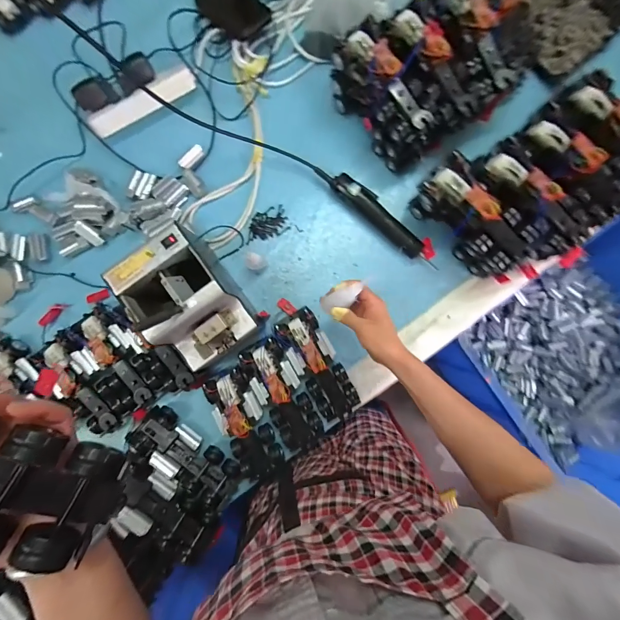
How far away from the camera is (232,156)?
1.836ft

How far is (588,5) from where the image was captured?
53.8 centimetres

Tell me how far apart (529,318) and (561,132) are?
20.94 inches

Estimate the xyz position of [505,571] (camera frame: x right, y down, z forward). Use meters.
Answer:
(0.124, 0.165, 0.190)

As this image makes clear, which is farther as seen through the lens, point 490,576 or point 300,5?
point 300,5

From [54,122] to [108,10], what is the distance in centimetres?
23.2

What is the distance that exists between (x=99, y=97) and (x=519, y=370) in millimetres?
1131

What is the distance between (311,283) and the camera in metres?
0.551

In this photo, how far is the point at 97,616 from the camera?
9.38 inches

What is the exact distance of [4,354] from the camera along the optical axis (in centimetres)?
51.3

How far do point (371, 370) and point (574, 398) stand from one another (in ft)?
2.110

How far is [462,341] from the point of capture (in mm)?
563

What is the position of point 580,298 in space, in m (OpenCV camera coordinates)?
(0.679, -0.029, 0.754)

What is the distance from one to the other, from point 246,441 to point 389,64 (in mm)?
625

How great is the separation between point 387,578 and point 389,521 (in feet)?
0.197

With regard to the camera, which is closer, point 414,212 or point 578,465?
point 414,212

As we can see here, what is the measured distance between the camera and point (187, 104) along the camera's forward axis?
54.8 centimetres

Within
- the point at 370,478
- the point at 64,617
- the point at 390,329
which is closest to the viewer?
the point at 64,617

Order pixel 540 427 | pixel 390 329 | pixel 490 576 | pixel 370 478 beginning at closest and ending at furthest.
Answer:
1. pixel 490 576
2. pixel 390 329
3. pixel 370 478
4. pixel 540 427

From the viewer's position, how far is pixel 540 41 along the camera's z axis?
21.82 inches

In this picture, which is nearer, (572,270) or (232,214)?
(232,214)

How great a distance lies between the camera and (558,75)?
53.3 cm

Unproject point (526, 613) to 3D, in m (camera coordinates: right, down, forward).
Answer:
(0.126, 0.176, 0.175)
